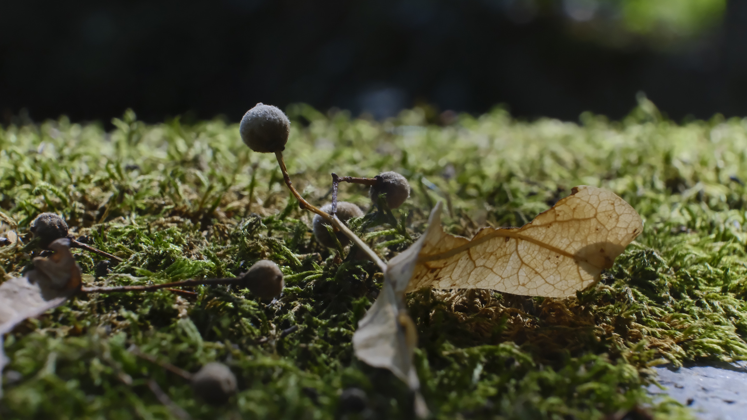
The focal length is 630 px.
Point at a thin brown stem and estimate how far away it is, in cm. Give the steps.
Pixel: (158, 286)
Edges: (81, 291), (239, 277)
Apparent size = √((239 − 81)² + (291 − 277)²) = 159 px
Actual size ≈ 2.2 cm
Depth = focal length × actual size ÷ apparent size = 630 × 2.2 ÷ 159 = 8.7 cm
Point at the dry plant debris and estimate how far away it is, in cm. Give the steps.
Pixel: (534, 248)
Edges: (413, 277), (642, 226)
Apparent size = √((642 − 413)² + (277 − 226)²) = 235 px
Actual size ≈ 3.5 cm
Depth = focal length × actual size ÷ apparent size = 630 × 3.5 ÷ 235 = 9.4 cm
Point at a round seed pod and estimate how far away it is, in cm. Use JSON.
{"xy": [344, 217], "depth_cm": 10.6}
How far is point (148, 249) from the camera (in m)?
0.104
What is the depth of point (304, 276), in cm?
10.1
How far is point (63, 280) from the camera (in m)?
0.085
